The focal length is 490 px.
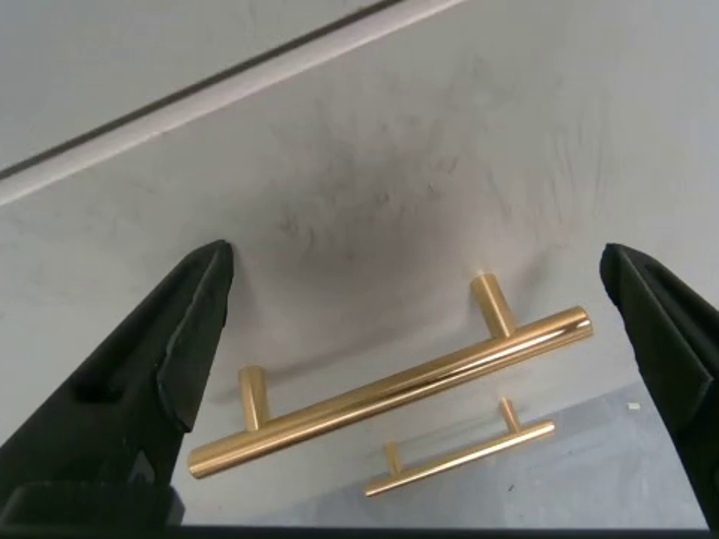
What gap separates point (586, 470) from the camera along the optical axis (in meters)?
0.520

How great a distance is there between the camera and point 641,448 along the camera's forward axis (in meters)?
0.512

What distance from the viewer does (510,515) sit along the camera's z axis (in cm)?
52.6

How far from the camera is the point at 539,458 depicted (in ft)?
1.773

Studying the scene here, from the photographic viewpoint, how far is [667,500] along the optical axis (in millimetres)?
484

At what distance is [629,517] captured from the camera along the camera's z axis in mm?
488

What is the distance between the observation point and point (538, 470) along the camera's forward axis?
0.536 metres
